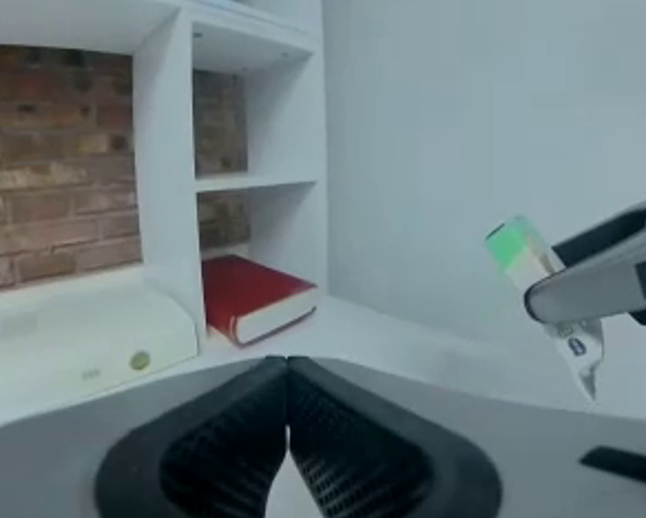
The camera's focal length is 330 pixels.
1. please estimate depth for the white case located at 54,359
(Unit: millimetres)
About 327mm
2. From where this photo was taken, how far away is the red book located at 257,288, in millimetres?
About 580mm
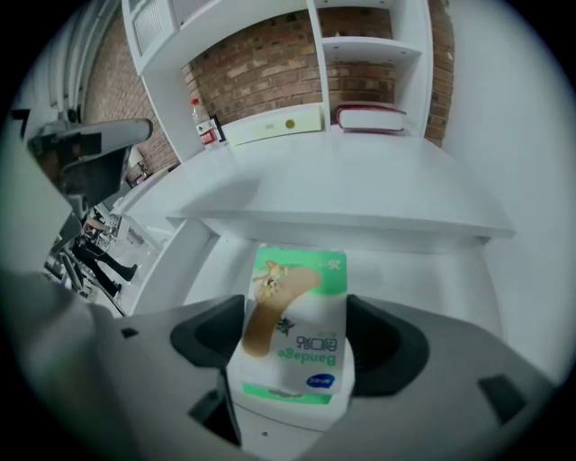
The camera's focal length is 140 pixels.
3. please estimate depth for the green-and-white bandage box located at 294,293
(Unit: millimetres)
About 84mm
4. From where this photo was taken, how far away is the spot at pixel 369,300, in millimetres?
About 68mm
